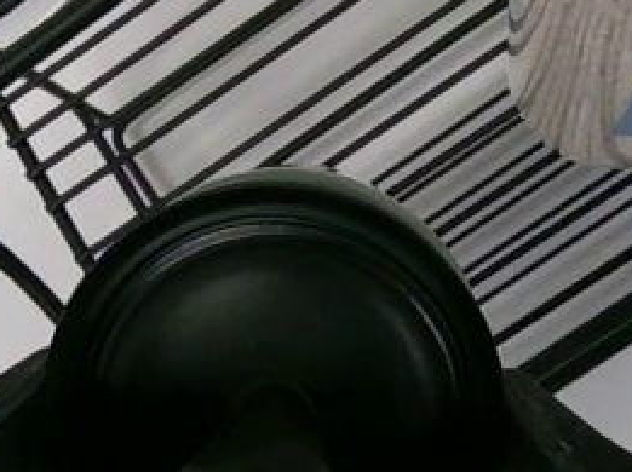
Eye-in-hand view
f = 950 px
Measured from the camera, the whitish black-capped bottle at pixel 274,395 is 11.4 cm away.
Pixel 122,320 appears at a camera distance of 12.2 cm.
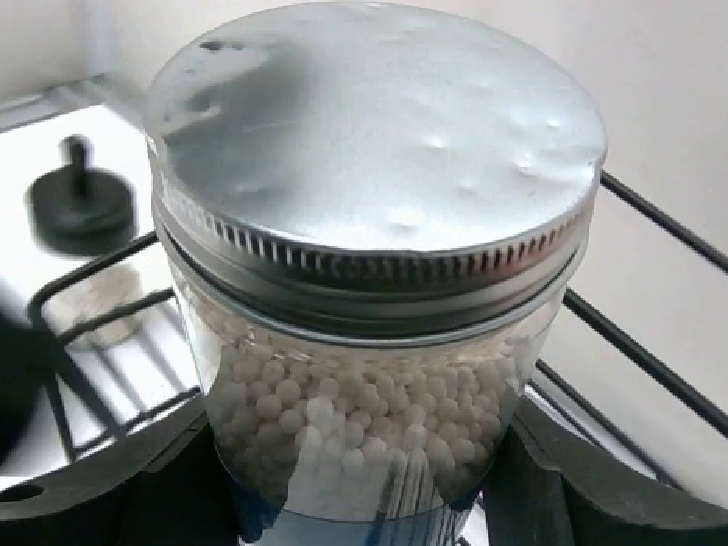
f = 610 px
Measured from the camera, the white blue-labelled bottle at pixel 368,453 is 8.2 cm away.
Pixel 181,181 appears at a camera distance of 6.5 cm.
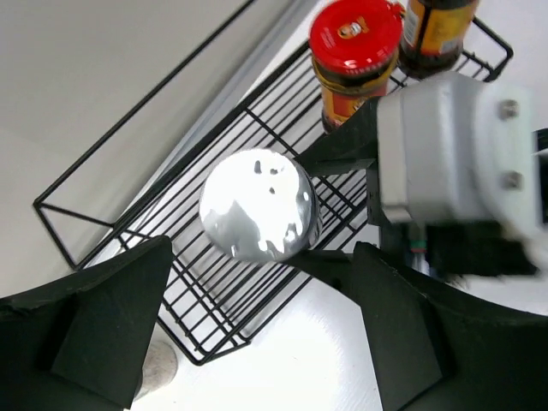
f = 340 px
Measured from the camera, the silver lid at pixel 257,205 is 16.1 cm away.
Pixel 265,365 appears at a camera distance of 45.4 cm.
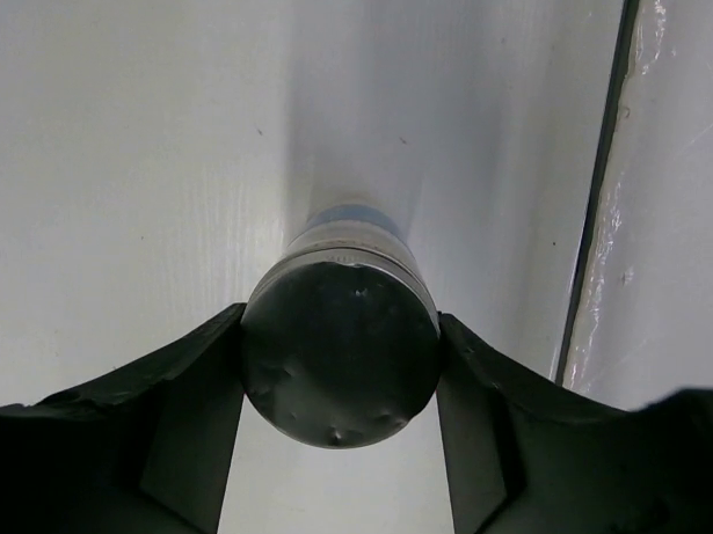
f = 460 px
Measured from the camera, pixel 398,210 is 26.1 cm away.
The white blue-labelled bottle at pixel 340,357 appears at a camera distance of 11.9 cm.
